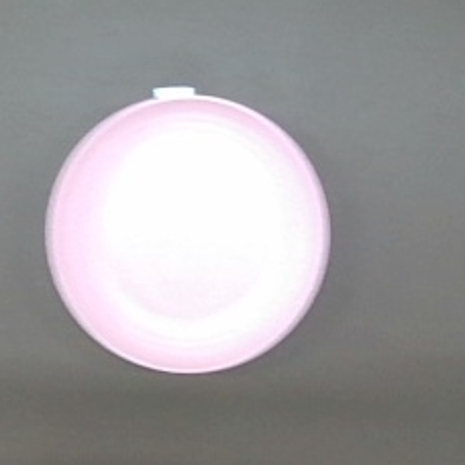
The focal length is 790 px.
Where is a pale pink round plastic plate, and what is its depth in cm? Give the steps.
Pixel: (188, 235)
Edge pixels: (87, 134), (286, 333)
Span in the image = √((286 − 87)² + (333 − 134)²) = 281 px
Actual span ≈ 20.1 cm
Distance from the camera = focal length × actual span ÷ span in the image = 790 × 20.1 ÷ 281 = 56.5 cm
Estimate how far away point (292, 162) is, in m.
0.564
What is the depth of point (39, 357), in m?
0.597
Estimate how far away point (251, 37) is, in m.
0.563
